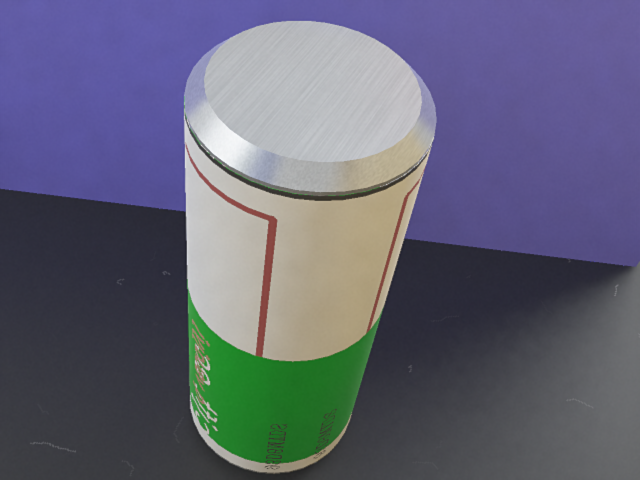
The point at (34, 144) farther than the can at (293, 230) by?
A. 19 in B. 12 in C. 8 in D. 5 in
D.
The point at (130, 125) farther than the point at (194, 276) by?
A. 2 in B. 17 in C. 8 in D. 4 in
D.
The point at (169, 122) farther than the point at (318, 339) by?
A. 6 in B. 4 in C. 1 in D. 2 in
B.
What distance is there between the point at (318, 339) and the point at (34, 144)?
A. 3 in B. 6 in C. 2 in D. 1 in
B.
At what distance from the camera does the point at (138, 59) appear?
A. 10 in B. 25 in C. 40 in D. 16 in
A.
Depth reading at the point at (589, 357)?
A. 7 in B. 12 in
B.
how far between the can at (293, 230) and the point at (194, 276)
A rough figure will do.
2 in
